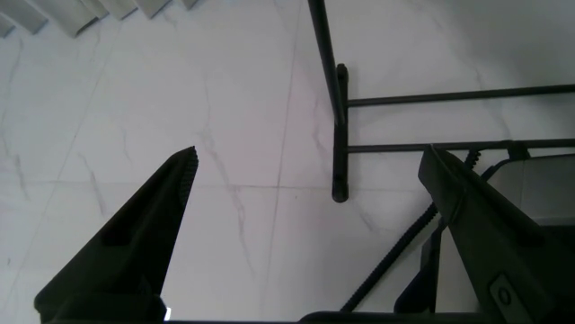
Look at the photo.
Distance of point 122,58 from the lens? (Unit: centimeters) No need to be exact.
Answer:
I'd say 117 cm.
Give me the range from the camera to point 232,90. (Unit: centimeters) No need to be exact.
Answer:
97 cm, roughly.
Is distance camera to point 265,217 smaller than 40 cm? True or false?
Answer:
False.
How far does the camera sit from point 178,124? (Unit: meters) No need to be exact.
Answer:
Roughly 0.97 m from the viewpoint.
